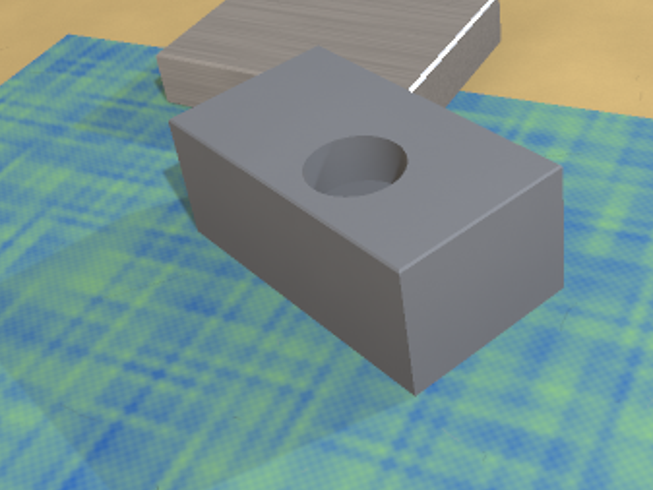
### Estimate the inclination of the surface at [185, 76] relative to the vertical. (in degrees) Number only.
0

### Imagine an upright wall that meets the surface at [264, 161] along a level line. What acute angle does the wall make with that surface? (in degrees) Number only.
90

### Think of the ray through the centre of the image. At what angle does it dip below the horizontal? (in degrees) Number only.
38

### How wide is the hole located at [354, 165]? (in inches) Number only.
1

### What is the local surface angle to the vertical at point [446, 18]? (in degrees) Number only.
90

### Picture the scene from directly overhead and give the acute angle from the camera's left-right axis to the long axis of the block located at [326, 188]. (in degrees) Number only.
51

